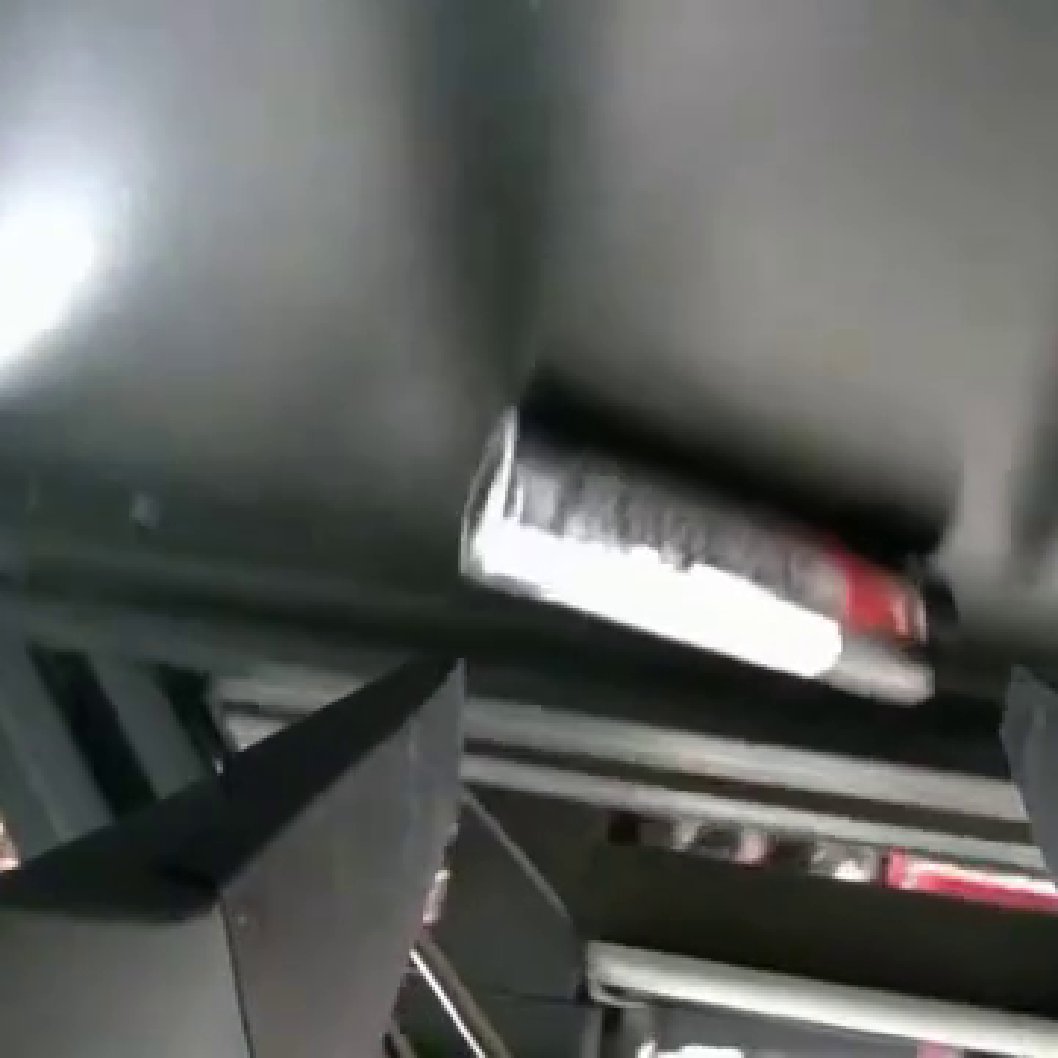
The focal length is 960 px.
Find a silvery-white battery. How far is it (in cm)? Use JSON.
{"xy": [592, 539], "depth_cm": 10.0}
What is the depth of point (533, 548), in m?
0.10
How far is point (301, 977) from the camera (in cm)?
7.0
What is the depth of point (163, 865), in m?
0.06
